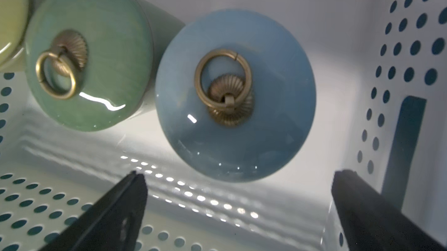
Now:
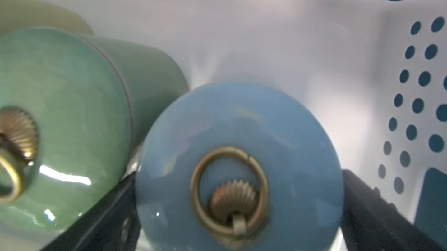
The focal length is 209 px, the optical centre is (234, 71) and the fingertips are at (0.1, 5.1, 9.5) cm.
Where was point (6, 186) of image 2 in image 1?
[64, 88]
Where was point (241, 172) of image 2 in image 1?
[232, 68]
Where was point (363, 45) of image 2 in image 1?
[354, 7]
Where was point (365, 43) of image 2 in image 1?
[357, 6]
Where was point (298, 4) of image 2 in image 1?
out of view
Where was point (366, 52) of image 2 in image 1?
[357, 14]
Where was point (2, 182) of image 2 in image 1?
[61, 85]
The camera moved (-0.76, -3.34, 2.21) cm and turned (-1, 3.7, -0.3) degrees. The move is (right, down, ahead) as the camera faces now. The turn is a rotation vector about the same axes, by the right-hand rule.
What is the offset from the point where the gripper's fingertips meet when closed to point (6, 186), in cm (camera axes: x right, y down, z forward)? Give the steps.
In image 1: (64, 88)
Lens distortion: small
Without the rotation = (64, 88) rotated by (1, -3.7, 0.3) degrees = (40, 84)
Parallax in y = 84 - 186 = -102 px
Pixels from centre = 84 - 71 = 13 px
Depth = (focal length * move down - pixels from centre * move ahead) / parallax = (209 * (-3.34) - 13 * 2.21) / (-102) = (-698.06 - 28.73) / (-102) = -726.79 / (-102) = 7.1 cm
Right of the camera ≈ -7.8 cm
Down from the camera ≈ 3.7 cm
Offset = (right, down, depth) - fingertips = (-7.8, 3.7, 7.1) - (0.1, 5.1, 9.5) = (-7.9, -1.4, -2.4) cm
Between the fingers? no
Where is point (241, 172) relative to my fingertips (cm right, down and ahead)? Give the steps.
In image 1: (232, 68)
Lens distortion: small
Without the rotation = (232, 68) rotated by (1, -3.7, 0.3) degrees = (218, 64)
Parallax in y = 64 - 172 = -108 px
Pixels from centre = 64 - 71 = -7 px
Depth = (focal length * move down - pixels from centre * move ahead) / parallax = (209 * (-3.34) - (-7) * 2.21) / (-108) = (-698.06 - (-15.47)) / (-108) = -682.59 / (-108) = 6.3 cm
Right of the camera = (x - centre x) * depth / focal length = (241 - 234) * 6.3 / 209 = 0.2 cm
Down from the camera = (y - centre y) * depth / focal length = (172 - 71) * 6.3 / 209 = 3.0 cm
Offset = (right, down, depth) - fingertips = (0.2, 3.0, 6.3) - (0.1, 5.1, 9.5) = (0.1, -2.1, -3.2) cm
Between the fingers? no
